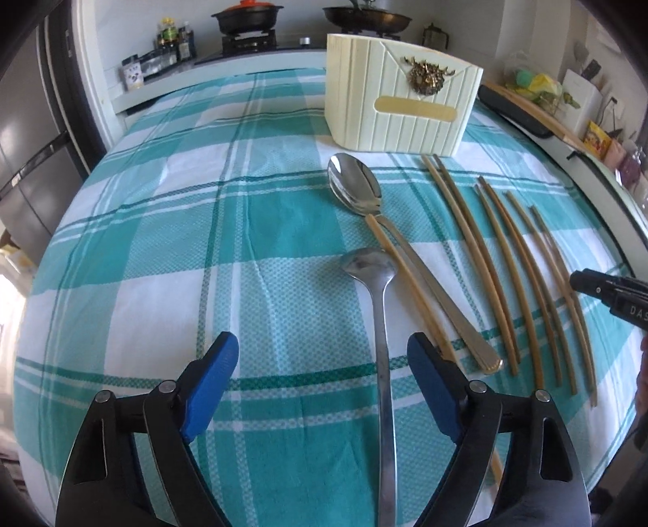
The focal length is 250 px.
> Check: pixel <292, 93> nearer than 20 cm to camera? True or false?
False
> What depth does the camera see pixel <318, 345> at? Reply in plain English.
Pixel <318, 345> is at a depth of 13.3 cm.
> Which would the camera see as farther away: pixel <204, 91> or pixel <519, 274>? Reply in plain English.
Comparing pixel <519, 274> and pixel <204, 91>, the more distant object is pixel <204, 91>.
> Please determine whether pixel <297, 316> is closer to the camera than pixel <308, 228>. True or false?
True
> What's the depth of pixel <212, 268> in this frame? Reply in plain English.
From where the picture was taken, pixel <212, 268> is about 15.9 cm away.
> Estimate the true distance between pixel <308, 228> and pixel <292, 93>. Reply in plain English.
Pixel <308, 228> and pixel <292, 93> are 34.8 cm apart.
